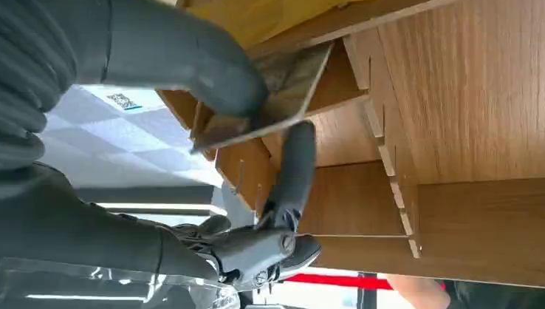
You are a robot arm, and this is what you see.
Is point <506, 55> less than 30 centimetres out from the lens?
Yes.
Less than 25 centimetres from the camera: is that where point <273, 42> is?
Yes.
Which of point <459, 75> and point <458, 180> is at the greater distance from the camera?
Point <458, 180>.
closest to cam between point <351, 9> and point <166, 211>?
Point <351, 9>.
What's the depth to point <430, 32>?
14.9 centimetres.
Distance of point <459, 75> relative to point <166, 211>?
383.4 centimetres.
